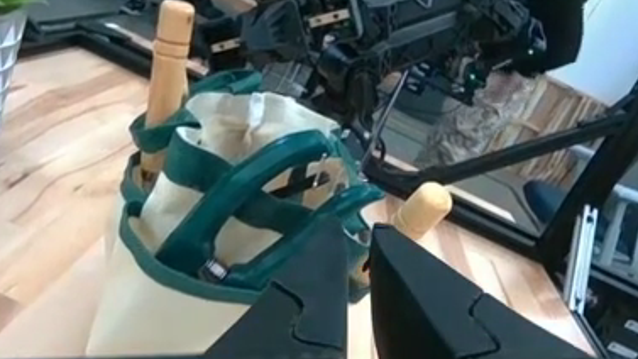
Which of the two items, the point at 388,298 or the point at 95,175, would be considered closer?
the point at 388,298

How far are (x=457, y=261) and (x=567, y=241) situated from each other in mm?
213

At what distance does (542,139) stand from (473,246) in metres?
0.170

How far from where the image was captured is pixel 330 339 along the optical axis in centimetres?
6.4

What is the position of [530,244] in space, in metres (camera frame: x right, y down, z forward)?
(0.306, 0.094, 0.795)

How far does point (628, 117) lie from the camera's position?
2.342 feet

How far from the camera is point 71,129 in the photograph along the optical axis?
0.529 metres

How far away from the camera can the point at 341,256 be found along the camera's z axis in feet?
0.289

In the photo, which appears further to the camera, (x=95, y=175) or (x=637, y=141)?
(x=637, y=141)

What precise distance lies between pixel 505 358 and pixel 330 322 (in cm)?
2.0

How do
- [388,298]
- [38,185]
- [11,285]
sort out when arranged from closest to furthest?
1. [388,298]
2. [11,285]
3. [38,185]

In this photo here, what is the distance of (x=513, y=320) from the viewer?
70 millimetres

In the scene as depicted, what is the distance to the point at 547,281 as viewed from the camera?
73.7cm

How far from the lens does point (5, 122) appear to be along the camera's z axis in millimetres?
486

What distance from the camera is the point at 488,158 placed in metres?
0.752

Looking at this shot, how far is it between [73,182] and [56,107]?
144 mm

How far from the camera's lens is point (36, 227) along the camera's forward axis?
381 millimetres

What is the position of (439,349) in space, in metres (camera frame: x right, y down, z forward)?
(0.014, 0.020, 0.067)

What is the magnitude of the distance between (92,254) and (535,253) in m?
0.624

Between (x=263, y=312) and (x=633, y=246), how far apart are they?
9.185ft

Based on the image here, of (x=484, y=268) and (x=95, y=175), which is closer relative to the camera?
(x=95, y=175)

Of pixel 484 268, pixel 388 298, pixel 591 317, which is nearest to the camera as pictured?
pixel 388 298

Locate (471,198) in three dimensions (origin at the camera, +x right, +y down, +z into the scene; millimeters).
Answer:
(237, 30, 856)
